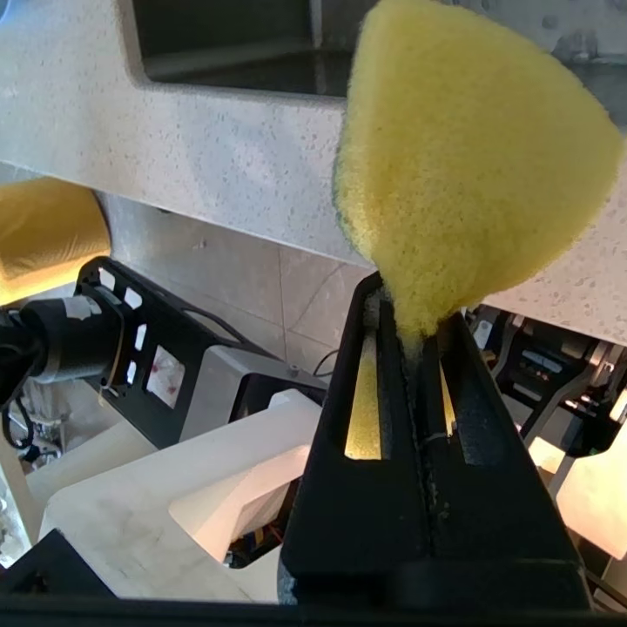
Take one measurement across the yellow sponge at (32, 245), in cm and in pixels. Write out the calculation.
True size ≈ 38.6 cm
Endpoints: (12, 184), (47, 289)
Size in pixels = √((47 − 12)² + (289 − 184)²) = 111 px
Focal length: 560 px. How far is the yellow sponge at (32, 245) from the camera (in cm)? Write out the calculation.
Distance = focal length × true size / size in pixels = 560 × 38.6 / 111 = 194.7 cm
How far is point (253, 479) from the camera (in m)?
0.39
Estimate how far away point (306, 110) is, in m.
0.34
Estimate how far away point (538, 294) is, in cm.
29.7
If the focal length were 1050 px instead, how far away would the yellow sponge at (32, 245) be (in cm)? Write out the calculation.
Distance = focal length × true size / size in pixels = 1050 × 38.6 / 111 = 365.1 cm
